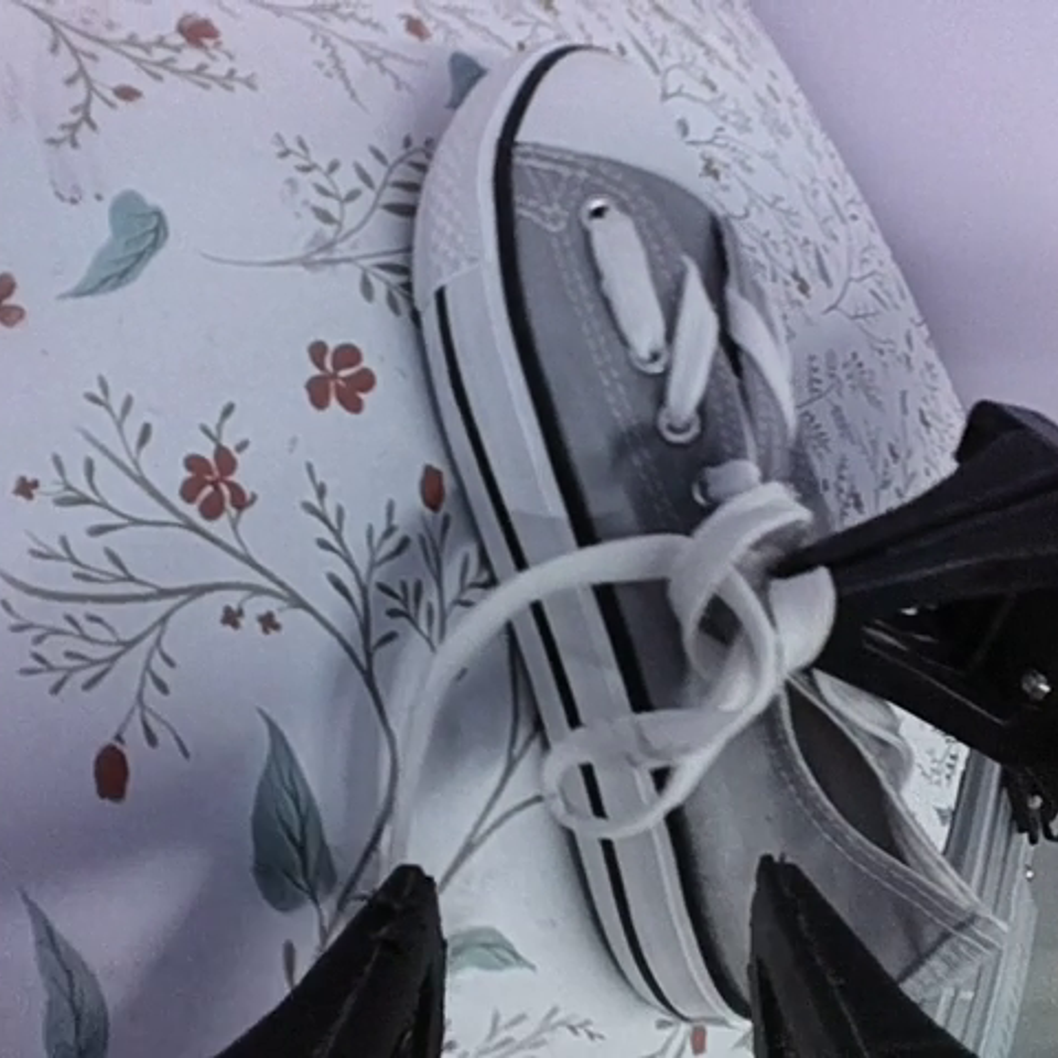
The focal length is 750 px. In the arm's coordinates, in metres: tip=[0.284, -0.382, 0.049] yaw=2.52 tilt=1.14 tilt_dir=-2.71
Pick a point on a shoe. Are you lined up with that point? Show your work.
Shoe: pixel (613, 373)
Going straight down, the gripper lands at: (421, 887)
Offset right in the image ≈ 0.014 m
Offset up in the image ≈ 0.100 m
Image right, in the arm's axes = (cos(yaw), sin(yaw)) = (cos(2.52), sin(2.52)) = (-0.813, 0.582)
Image up, in the arm's axes = (-sin(yaw), cos(yaw)) = (-0.582, -0.813)
Move = offset right · image right + offset up · image up = 0.014 · (-0.813, 0.582) + 0.100 · (-0.582, -0.813) = (-0.070, -0.073) m
New position = tip + move = (0.284, -0.382) + (-0.070, -0.073) = (0.214, -0.455) m
Distance to move = √((-0.070)² + (-0.073)²) = 0.101 m
Lined up (within 0.02 m)? 0.101 ≥ 0.02, so no
